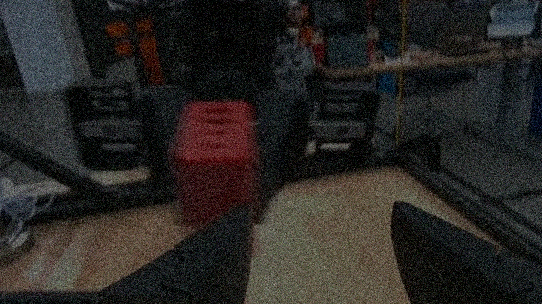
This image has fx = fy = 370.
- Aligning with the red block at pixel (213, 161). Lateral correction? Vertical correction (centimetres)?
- left 3.6 centimeters, then up 0.8 centimeters
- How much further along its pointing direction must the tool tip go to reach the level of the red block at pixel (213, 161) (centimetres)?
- about 2.5 centimeters
